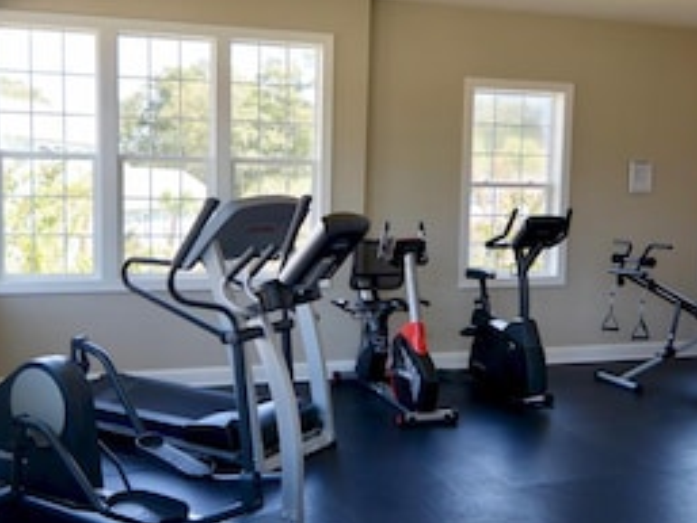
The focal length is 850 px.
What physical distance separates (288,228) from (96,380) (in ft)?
7.42

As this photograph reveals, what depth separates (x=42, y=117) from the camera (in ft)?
19.4

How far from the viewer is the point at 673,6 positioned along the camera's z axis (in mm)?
6766

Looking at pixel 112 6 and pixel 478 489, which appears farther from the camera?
pixel 112 6

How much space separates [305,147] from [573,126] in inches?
94.6

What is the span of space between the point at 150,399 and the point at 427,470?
1637 mm

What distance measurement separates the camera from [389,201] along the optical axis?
6.86 meters

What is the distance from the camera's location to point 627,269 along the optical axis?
7330 mm

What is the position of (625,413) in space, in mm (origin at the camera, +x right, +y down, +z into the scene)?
(1869, 1031, 5784)

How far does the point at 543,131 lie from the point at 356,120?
1794mm

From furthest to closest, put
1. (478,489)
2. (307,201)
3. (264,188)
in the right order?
(264,188) → (478,489) → (307,201)

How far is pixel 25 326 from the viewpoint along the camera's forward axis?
5.93 m

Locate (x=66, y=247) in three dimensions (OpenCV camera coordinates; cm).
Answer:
(-203, -10, 606)

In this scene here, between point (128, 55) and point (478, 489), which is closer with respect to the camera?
point (478, 489)

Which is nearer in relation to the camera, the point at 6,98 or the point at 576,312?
the point at 6,98

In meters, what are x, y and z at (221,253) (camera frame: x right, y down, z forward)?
(-0.51, -0.03, 3.36)

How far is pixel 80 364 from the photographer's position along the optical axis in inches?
153

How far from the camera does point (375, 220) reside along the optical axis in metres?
6.80

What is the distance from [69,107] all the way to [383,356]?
285 cm

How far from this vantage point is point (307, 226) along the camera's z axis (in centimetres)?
662

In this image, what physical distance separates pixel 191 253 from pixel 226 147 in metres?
3.13

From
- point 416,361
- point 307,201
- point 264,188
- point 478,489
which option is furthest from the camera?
point 264,188

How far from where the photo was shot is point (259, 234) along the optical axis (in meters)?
3.38
